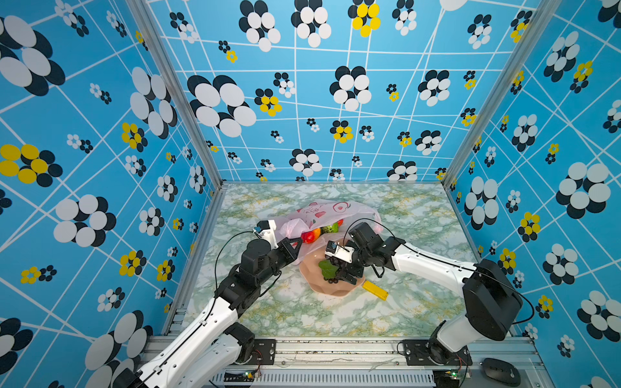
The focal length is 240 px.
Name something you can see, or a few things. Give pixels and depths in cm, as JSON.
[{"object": "black computer mouse", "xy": [503, 372], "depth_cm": 70.0}, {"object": "yellow rectangular block", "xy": [378, 292], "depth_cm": 86.8}, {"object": "aluminium front rail frame", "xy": [506, 361], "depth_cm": 71.6}]
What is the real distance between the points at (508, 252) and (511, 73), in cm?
62.8
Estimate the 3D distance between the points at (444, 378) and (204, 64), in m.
1.282
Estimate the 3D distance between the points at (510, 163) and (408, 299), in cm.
61.1
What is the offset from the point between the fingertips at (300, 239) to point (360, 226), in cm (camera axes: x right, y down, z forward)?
17.6, -4.7, -6.8
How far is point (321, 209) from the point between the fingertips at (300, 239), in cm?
20.9
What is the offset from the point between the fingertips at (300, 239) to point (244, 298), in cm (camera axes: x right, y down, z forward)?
-11.1, 10.1, -21.9
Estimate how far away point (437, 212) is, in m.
1.104
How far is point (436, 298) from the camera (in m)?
0.859
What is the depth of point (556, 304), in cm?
69.6
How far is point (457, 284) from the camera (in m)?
0.475
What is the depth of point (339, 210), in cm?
90.6
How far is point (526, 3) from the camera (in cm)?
70.6
